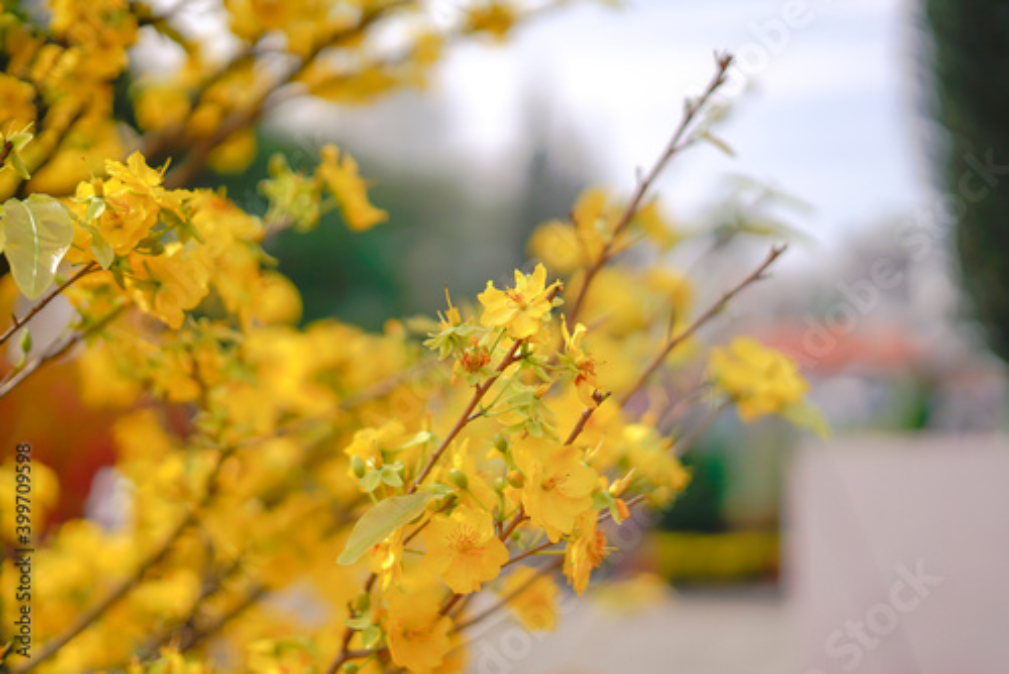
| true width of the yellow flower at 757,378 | 3.6 cm. |
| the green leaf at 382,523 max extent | 3.7 cm. |
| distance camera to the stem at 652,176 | 53.9 cm. |
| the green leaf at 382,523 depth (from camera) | 41.8 cm. |
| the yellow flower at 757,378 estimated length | 5.0 cm. |
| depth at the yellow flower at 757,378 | 60.6 cm. |
